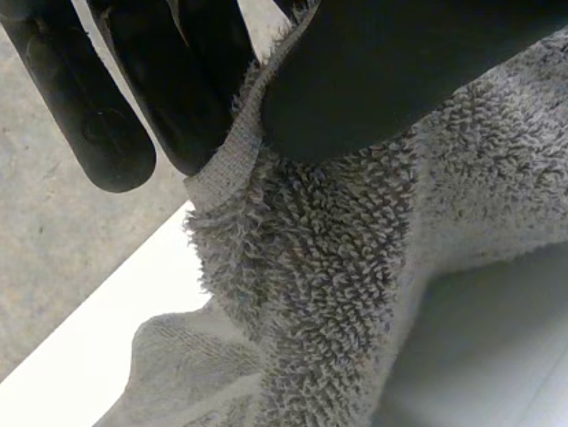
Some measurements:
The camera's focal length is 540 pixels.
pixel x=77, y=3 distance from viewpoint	62 centimeters.
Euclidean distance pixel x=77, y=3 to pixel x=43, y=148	18 centimeters.
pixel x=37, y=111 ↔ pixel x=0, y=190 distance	10 centimeters.
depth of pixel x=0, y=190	60 centimeters.
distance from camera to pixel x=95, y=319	60 centimeters.
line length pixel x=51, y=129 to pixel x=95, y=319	23 centimeters.
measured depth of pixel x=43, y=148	62 centimeters.
